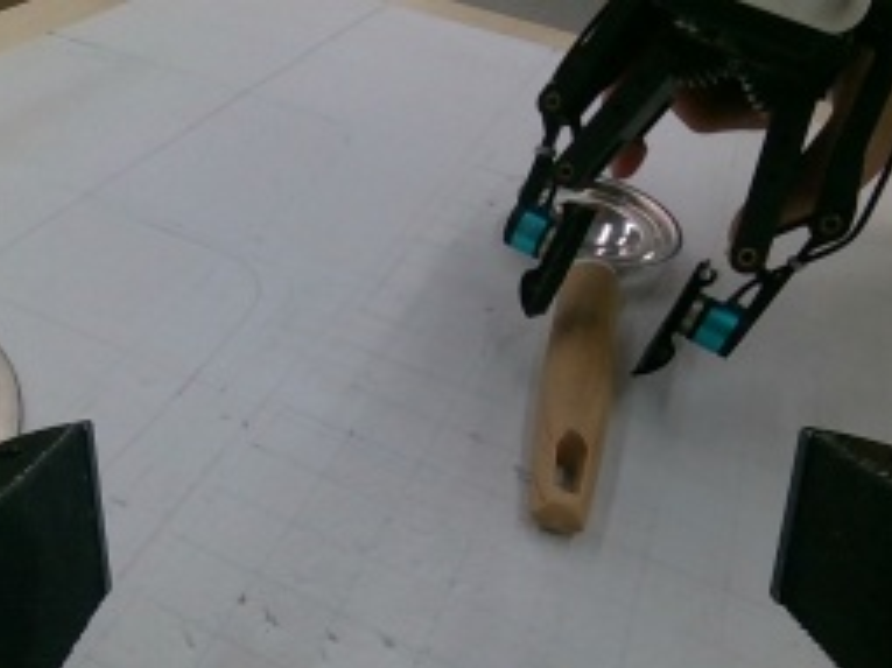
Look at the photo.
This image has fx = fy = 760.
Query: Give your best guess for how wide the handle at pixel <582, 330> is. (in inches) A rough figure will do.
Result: 1 in
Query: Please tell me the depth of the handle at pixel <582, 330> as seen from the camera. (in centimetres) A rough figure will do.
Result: 26 cm
